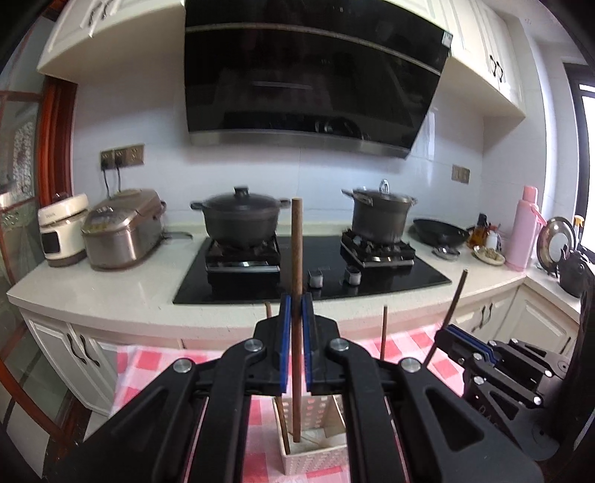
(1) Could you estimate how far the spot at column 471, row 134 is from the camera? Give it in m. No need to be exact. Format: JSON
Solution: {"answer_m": 0.99}
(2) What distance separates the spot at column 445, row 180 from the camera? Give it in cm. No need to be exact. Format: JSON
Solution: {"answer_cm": 107}
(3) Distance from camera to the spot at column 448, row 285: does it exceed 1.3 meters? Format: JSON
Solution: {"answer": false}
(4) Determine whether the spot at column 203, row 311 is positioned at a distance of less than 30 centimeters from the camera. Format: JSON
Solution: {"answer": false}
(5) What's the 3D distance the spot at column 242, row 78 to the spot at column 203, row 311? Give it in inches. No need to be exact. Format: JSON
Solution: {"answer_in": 27}
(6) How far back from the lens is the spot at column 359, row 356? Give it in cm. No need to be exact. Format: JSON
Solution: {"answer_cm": 7}
